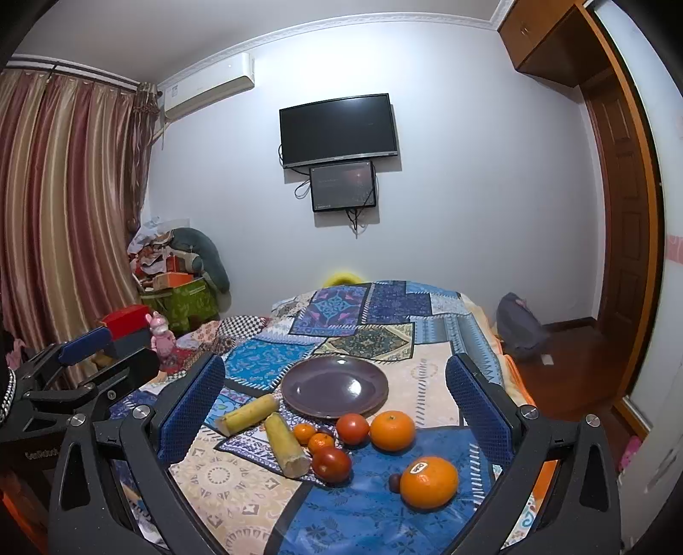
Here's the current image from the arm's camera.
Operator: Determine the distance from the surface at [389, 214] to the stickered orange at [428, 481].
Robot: Roughly 60.8 inches.
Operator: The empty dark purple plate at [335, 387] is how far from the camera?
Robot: Roughly 18.6 inches.
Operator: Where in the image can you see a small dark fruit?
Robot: [394, 481]
